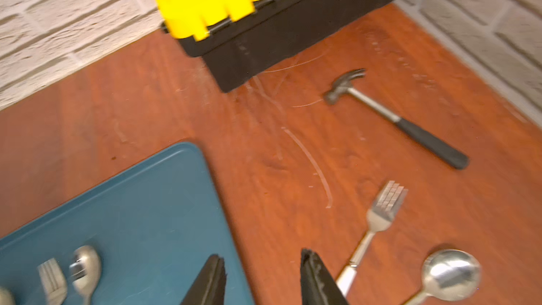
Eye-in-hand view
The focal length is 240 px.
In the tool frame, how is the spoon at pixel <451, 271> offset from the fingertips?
183 millimeters right, then 136 millimeters down, then 95 millimeters forward
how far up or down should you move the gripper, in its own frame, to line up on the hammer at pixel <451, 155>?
60 millimeters down
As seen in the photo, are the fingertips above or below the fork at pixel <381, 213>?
below
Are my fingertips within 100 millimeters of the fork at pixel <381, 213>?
no
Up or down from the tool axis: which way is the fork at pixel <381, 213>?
down
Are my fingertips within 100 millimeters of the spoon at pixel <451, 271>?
no
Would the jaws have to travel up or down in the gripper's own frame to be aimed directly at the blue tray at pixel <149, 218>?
down
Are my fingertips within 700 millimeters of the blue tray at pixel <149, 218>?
yes
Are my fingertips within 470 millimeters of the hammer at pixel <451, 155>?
yes
